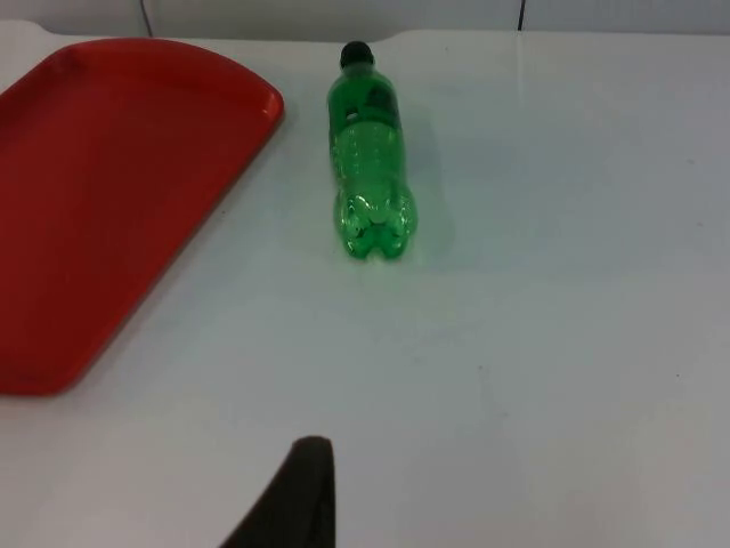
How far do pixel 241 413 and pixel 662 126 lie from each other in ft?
1.412

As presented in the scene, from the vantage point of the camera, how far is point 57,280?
512mm

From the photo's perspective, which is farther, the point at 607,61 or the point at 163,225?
the point at 607,61

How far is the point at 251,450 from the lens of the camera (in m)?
0.418

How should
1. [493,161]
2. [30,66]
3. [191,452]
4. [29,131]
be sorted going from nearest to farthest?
[191,452], [493,161], [29,131], [30,66]

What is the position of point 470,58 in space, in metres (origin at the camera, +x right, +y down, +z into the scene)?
(0.104, -0.229, 0.680)

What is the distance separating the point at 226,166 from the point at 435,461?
1.035 feet

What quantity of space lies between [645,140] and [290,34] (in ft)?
1.251

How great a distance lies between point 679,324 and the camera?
464 mm

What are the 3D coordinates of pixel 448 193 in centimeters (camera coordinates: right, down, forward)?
(6.8, -8.1, 55.7)

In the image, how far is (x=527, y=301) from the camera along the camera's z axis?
1.579ft

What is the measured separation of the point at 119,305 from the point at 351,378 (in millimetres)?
177

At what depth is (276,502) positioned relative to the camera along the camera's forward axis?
90 millimetres

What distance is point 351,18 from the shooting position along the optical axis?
72.6 centimetres

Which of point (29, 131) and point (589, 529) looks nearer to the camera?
point (589, 529)

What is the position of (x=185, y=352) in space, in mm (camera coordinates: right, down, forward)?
(-119, 39, 467)

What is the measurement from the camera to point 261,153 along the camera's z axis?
600mm

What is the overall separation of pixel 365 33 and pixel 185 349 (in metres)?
0.429

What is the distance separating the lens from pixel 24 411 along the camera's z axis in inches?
17.44

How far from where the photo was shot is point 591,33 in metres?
0.701

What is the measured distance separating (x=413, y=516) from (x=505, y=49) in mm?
486

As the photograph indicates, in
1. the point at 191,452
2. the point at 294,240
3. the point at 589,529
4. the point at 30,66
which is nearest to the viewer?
the point at 589,529

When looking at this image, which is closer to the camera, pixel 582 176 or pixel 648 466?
pixel 648 466
